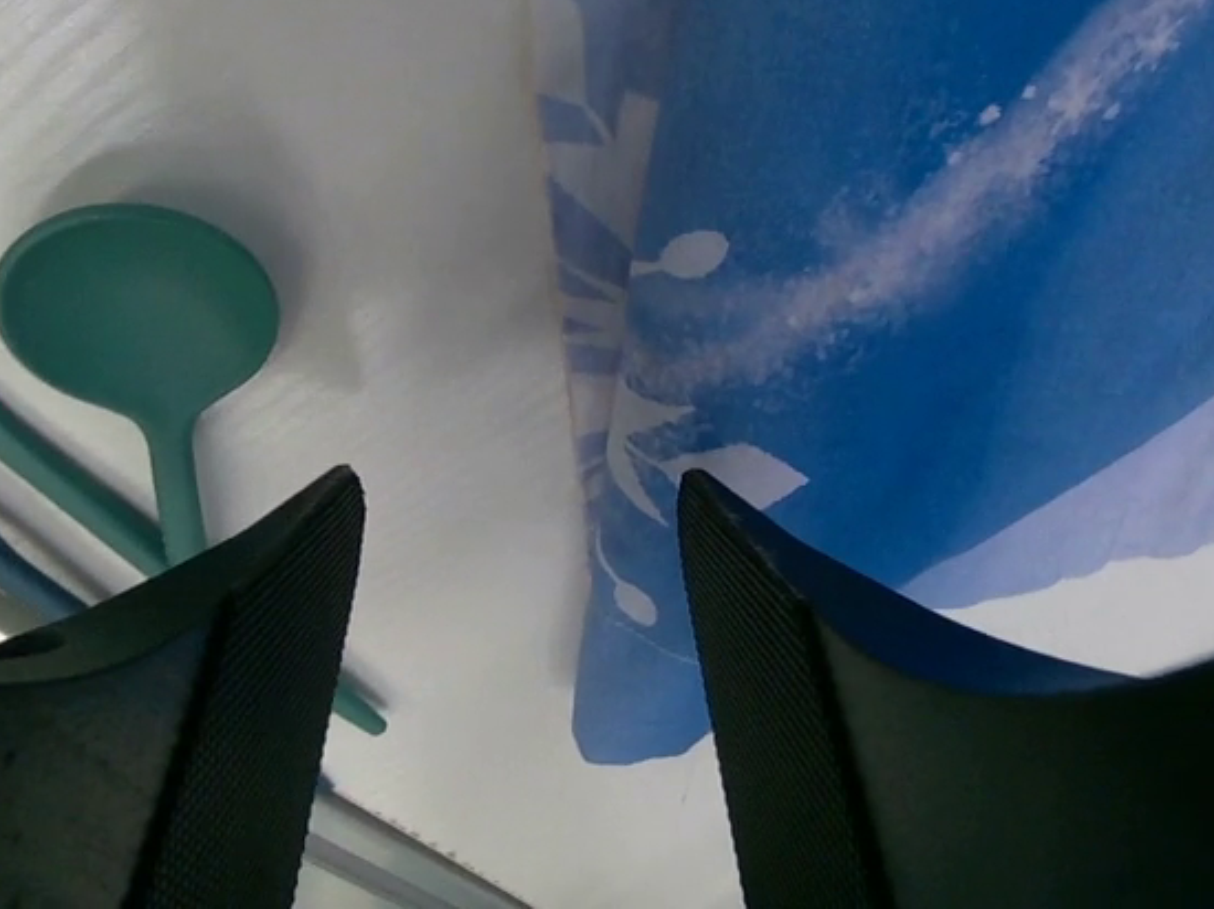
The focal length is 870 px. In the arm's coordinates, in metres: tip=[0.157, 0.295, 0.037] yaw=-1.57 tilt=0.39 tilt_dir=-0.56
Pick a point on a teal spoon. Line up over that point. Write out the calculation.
Teal spoon: pixel (137, 307)
Spot straight below the gripper: (489, 404)
Offset right in the picture ≈ -0.058 m
Offset up in the picture ≈ 0.030 m
Picture right, in the arm's axes = (cos(yaw), sin(yaw)) = (cos(-1.57), sin(-1.57)) = (0.001, -1.000)
Picture up, in the arm's axes = (-sin(yaw), cos(yaw)) = (1.000, 0.001)
Move = offset right × picture right + offset up × picture up = -0.058 × (0.001, -1.000) + 0.030 × (1.000, 0.001) = (0.030, 0.058) m
Goal = tip + move = (0.157, 0.295) + (0.030, 0.058) = (0.187, 0.353) m
Distance to move = √(0.030² + 0.058²) = 0.065 m
Lined up already (within 0.02 m)? 0.065 ≥ 0.02, so no
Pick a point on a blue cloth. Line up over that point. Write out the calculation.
Blue cloth: pixel (928, 259)
Spot straight below the gripper: (489, 404)
Offset right in the picture ≈ 0.068 m
Offset up in the picture ≈ 0.038 m
Picture right, in the arm's axes = (cos(yaw), sin(yaw)) = (cos(-1.57), sin(-1.57)) = (0.001, -1.000)
Picture up, in the arm's axes = (-sin(yaw), cos(yaw)) = (1.000, 0.001)
Move = offset right × picture right + offset up × picture up = 0.068 × (0.001, -1.000) + 0.038 × (1.000, 0.001) = (0.038, -0.068) m
Goal = tip + move = (0.157, 0.295) + (0.038, -0.068) = (0.195, 0.227) m
Distance to move = √(0.038² + (-0.068)²) = 0.078 m
Lined up already (within 0.02 m)? 0.078 ≥ 0.02, so no
